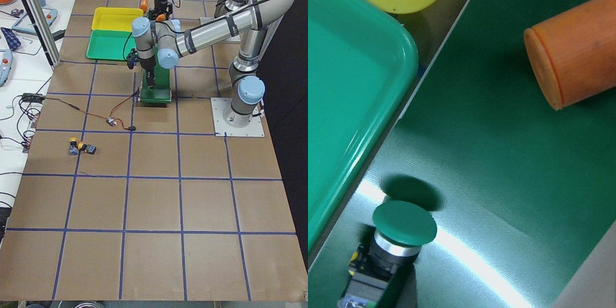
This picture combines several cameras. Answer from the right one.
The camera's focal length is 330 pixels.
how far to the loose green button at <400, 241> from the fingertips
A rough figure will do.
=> 70 mm
